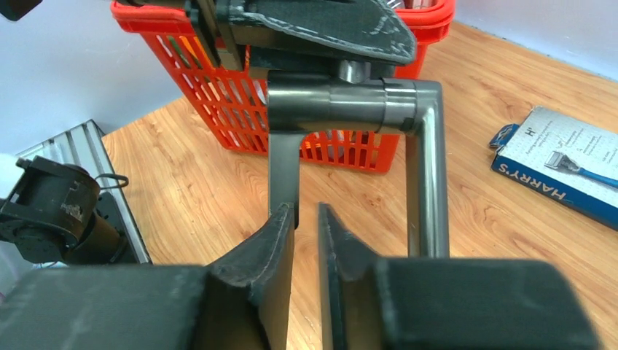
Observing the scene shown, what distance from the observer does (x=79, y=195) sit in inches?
12.48

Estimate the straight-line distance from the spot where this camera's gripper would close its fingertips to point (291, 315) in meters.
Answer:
0.230

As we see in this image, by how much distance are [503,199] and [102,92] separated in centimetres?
67.1

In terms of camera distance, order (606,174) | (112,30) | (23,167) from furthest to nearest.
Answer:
1. (112,30)
2. (606,174)
3. (23,167)

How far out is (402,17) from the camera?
0.723 ft

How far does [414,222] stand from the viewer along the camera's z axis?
5.96 inches

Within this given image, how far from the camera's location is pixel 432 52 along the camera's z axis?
59.0cm

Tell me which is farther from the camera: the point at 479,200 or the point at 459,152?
the point at 459,152

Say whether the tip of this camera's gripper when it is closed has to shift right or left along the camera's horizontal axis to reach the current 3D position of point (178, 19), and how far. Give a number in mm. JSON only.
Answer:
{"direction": "left", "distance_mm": 107}

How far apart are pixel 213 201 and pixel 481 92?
17.86 inches

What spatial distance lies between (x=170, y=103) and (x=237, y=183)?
25.7 cm

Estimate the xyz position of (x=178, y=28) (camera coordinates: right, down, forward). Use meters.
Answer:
(-0.117, -0.133, 0.285)

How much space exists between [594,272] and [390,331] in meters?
0.421

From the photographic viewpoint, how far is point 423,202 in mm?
145

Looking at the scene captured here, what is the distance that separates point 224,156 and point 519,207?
1.342ft

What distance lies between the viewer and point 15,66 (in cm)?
47.5

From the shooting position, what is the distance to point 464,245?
1.172 ft

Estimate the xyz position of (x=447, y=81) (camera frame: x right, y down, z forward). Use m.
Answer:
(0.243, -0.158, 0.534)

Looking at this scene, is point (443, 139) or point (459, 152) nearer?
point (443, 139)

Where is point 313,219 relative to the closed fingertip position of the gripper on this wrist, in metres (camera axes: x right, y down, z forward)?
(0.016, 0.041, 0.255)

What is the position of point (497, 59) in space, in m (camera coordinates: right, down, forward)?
(0.342, -0.203, 0.553)

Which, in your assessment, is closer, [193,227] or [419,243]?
[419,243]

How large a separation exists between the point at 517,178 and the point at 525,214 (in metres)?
0.048

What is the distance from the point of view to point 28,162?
11.81 inches

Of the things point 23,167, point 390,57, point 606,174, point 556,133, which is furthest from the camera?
point 556,133

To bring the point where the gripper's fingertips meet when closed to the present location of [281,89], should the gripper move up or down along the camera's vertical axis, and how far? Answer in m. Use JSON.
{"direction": "up", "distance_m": 0.055}

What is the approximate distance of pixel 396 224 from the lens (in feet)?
1.261
